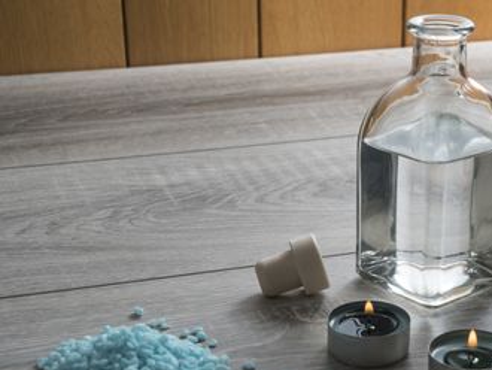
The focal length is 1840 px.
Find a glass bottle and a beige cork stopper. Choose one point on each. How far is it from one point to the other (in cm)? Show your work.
Glass bottle: at (434, 176), depth ≈ 87.0 cm
Beige cork stopper: at (294, 269), depth ≈ 88.8 cm
Gap across the image ≈ 8.0 cm
Depth gap = 88.8 - 87.0 = 1.8 cm
Straight-line distance = sqrt(gap across the image^2 + depth gap^2) = sqrt(8.0^2 + 1.8^2) = 8.2 cm
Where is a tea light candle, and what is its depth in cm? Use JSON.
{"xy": [471, 364], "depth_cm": 81.6}
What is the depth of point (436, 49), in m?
0.860
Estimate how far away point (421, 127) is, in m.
0.875
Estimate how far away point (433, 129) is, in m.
0.874
